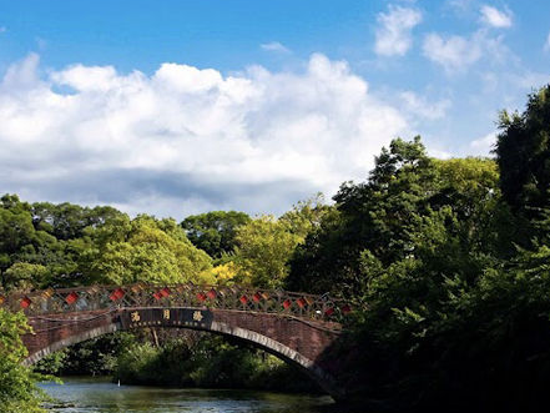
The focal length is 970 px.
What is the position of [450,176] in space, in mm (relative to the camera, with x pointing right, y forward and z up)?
(9105, 50787, 1543)

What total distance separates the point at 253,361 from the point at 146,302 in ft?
47.7

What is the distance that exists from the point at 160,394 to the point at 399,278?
15673mm

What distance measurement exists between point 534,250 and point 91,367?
1683 inches

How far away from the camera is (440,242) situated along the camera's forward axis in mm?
36086

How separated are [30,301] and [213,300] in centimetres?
759

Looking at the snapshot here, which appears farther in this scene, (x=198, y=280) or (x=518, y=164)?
(x=198, y=280)

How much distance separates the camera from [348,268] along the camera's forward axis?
4860 centimetres

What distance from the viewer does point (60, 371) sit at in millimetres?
69017

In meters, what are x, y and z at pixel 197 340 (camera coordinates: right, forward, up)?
(-4.49, 55.99, -7.75)

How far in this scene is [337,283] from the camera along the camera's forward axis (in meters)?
49.9

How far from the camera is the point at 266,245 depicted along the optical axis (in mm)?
59000

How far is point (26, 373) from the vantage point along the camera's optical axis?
25.7m

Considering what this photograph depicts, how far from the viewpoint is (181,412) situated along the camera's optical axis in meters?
35.8

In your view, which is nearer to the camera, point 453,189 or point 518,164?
point 518,164

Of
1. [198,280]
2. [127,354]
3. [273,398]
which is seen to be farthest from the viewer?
[198,280]

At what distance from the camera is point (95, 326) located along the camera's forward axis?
35226 mm

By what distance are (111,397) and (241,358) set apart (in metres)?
8.40

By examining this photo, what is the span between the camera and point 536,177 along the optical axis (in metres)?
38.2

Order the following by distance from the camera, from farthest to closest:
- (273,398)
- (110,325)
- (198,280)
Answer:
(198,280) → (273,398) → (110,325)

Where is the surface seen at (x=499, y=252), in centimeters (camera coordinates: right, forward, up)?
(800, 3498, -165)

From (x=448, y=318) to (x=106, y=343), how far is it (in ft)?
134

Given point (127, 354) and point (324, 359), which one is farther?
point (127, 354)
